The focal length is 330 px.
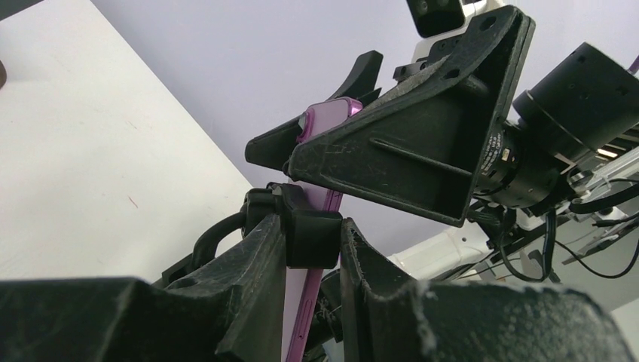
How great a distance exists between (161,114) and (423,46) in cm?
47.9

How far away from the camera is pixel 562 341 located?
3.0 cm

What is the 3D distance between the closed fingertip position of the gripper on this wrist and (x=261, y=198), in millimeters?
30

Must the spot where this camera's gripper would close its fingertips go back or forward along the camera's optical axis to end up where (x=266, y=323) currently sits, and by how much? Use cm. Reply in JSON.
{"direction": "back", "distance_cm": 5.6}

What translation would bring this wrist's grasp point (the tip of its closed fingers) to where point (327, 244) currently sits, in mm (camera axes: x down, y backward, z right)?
(9, 11, 6)

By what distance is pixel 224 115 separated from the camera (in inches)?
27.02

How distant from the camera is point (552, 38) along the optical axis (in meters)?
0.677

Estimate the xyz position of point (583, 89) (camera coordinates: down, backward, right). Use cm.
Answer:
(-5.5, -18.6, 15.0)

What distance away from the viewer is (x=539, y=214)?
255 millimetres

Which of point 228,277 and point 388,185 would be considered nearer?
point 228,277

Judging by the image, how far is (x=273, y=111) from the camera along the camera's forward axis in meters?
0.685

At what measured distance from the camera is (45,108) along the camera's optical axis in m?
0.355

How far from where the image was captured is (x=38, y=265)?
0.257 meters

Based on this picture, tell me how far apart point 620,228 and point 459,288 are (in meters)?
0.733

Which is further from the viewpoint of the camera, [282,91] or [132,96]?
[282,91]

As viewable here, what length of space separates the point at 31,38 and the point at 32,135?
0.169 metres

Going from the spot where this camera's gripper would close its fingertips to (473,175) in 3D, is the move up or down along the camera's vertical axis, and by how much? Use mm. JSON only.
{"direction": "up", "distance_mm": 21}

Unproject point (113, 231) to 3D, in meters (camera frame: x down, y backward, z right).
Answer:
(0.049, -0.335, -0.217)

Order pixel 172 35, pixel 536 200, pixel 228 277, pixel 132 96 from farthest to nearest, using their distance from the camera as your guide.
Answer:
pixel 172 35
pixel 132 96
pixel 536 200
pixel 228 277

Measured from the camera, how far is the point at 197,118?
68.7 cm

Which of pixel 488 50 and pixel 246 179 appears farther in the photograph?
pixel 246 179

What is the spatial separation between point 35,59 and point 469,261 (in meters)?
0.609

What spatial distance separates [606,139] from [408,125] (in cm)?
13.8

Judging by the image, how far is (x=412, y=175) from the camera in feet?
0.478

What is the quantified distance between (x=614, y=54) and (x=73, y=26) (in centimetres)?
101.6

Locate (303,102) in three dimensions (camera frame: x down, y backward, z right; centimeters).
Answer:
(-17.1, -67.9, -4.3)

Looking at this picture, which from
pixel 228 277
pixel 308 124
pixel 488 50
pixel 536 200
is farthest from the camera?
pixel 536 200
